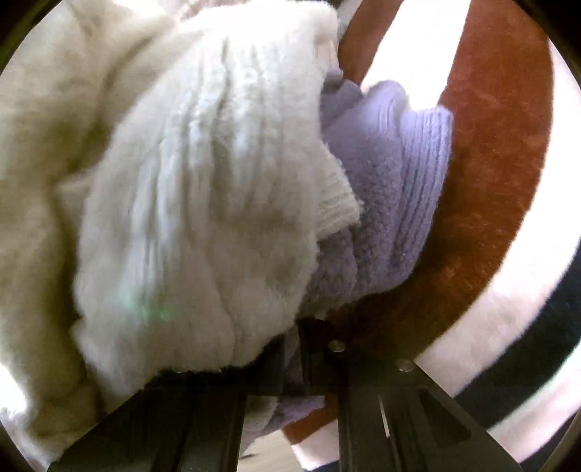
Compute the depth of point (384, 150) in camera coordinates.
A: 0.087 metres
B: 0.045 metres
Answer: A
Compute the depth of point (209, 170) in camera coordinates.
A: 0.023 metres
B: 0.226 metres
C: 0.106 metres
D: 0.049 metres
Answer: D
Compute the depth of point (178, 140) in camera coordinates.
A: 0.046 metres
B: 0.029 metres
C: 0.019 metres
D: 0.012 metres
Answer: A
